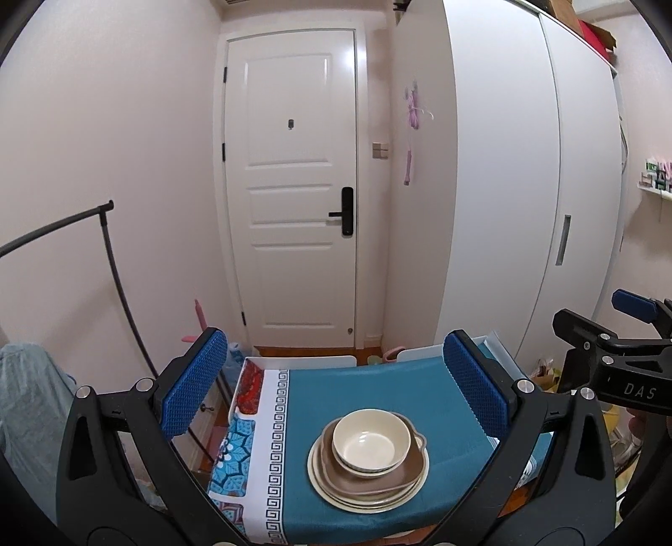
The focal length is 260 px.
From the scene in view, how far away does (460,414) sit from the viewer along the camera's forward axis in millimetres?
475

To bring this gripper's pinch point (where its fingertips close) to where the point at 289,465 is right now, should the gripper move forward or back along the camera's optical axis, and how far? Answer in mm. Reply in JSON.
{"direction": "forward", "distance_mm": 250}

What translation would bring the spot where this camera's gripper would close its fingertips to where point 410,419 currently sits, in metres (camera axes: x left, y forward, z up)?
(-0.174, 0.359, -0.304)

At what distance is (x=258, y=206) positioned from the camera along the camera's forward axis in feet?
4.57

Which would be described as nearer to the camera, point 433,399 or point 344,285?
point 433,399

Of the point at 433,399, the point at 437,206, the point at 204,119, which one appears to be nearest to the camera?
the point at 433,399

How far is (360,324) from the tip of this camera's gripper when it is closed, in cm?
158.3

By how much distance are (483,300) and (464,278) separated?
0.417 feet

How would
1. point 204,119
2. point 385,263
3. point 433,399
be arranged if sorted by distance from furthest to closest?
point 385,263 → point 204,119 → point 433,399

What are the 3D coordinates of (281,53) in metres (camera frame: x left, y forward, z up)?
(0.306, 1.080, 1.253)

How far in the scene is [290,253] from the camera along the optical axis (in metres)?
1.49

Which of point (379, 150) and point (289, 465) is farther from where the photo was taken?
point (379, 150)

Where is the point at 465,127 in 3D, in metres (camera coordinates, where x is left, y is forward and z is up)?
(-0.359, 0.556, 0.388)

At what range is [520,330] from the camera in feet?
2.66

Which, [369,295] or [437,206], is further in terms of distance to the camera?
[369,295]

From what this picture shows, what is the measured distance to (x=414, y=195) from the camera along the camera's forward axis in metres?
0.98

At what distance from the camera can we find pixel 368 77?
1.14 metres

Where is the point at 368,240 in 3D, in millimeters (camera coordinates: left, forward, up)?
(-204, 1474, 166)

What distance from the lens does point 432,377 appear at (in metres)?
0.62

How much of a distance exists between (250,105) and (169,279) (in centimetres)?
103.5

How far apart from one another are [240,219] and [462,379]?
1.49m

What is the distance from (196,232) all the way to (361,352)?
131.1 centimetres

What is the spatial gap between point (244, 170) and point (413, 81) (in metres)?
1.00

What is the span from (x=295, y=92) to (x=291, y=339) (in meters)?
1.55

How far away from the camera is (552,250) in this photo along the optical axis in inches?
26.96

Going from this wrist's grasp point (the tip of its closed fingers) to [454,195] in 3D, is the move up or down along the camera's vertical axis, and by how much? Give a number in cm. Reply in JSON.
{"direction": "up", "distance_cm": 23.9}

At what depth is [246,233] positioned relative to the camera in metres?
1.44
